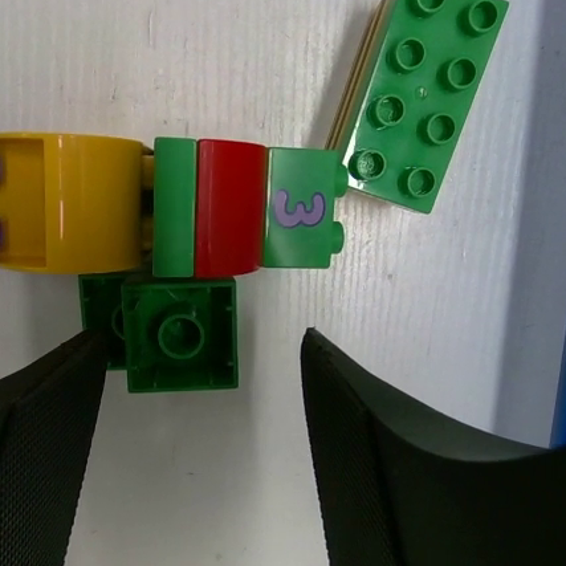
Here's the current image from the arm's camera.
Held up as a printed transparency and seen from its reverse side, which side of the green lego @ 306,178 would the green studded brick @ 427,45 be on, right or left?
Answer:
left
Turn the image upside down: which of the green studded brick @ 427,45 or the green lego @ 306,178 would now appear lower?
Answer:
the green studded brick
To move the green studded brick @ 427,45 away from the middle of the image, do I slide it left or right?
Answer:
right
